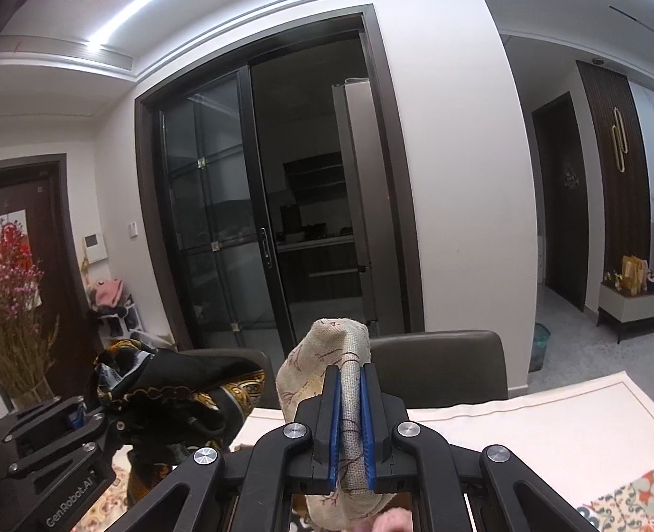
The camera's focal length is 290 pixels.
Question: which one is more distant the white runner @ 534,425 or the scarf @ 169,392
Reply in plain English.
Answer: Probably the white runner.

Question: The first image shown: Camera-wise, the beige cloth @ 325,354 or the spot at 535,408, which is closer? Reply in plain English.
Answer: Going with the beige cloth @ 325,354.

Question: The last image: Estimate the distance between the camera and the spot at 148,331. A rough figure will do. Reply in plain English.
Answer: About 1776 millimeters from the camera.

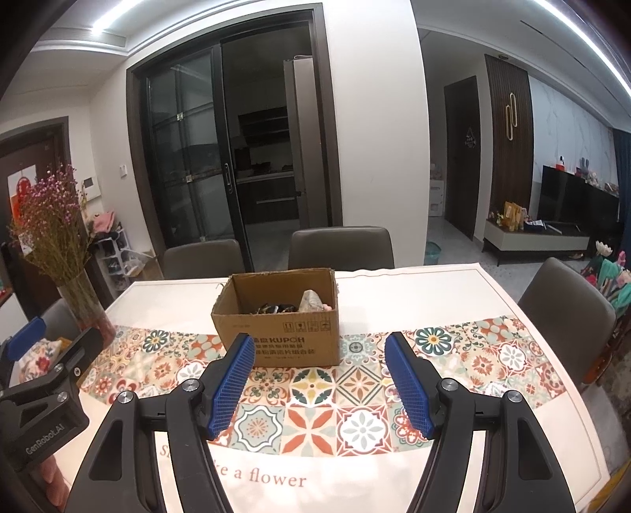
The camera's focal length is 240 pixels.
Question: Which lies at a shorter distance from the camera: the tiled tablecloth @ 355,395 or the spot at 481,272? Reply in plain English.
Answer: The tiled tablecloth @ 355,395 is nearer.

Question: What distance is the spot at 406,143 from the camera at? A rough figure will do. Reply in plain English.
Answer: 1290 millimeters from the camera.

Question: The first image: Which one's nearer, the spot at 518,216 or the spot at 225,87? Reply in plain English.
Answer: The spot at 518,216 is closer to the camera.

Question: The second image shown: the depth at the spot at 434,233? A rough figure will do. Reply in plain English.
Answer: Estimated at 2949 millimeters.

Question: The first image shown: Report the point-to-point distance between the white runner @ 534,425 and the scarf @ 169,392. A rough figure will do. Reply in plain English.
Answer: It comes to 577 millimeters.

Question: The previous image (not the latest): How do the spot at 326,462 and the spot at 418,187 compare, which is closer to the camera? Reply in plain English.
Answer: The nearer one is the spot at 326,462.

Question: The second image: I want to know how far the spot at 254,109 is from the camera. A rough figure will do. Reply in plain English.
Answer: Approximately 2897 millimeters.

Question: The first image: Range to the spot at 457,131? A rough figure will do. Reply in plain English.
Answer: The spot at 457,131 sits about 1102 millimeters away.

